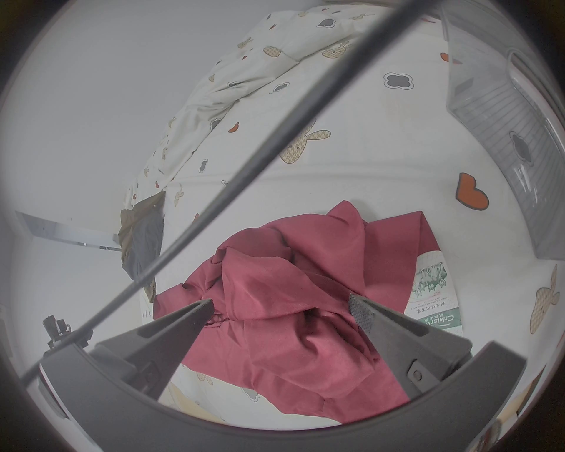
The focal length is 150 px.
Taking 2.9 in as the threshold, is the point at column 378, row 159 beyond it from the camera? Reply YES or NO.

YES.

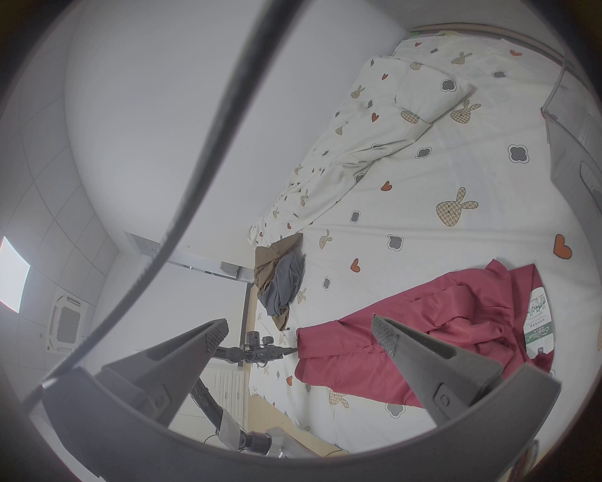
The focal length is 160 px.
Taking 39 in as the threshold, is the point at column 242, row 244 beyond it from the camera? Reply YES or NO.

YES.

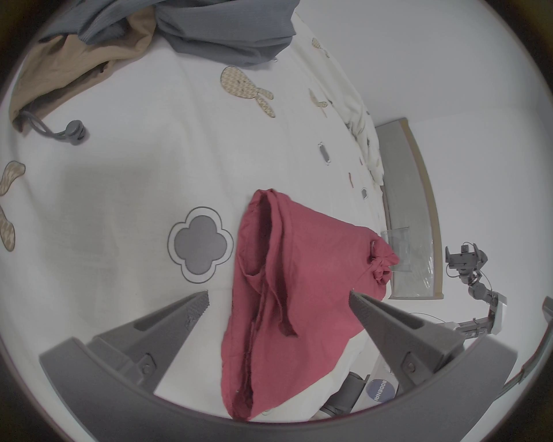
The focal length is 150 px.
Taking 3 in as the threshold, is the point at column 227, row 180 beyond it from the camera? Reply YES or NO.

YES.

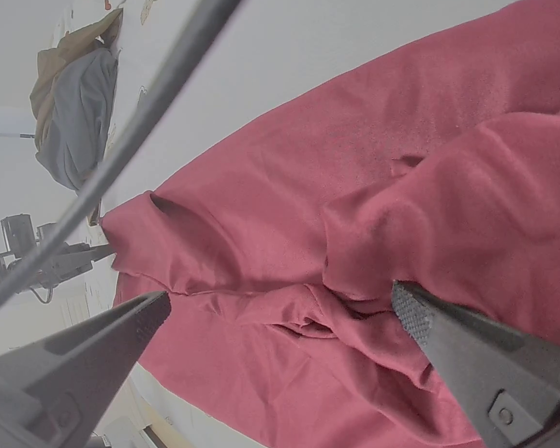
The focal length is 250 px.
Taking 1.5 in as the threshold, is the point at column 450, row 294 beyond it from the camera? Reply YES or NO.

YES.

